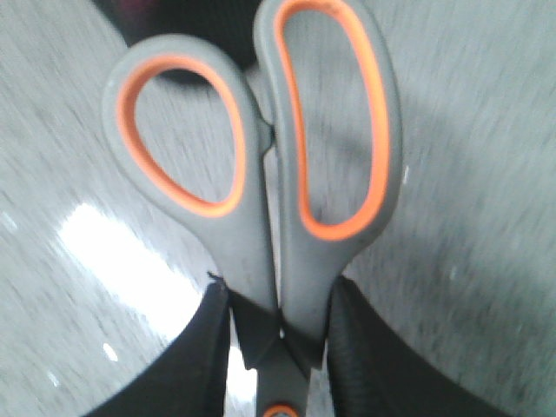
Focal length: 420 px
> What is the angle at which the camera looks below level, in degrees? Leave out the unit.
84
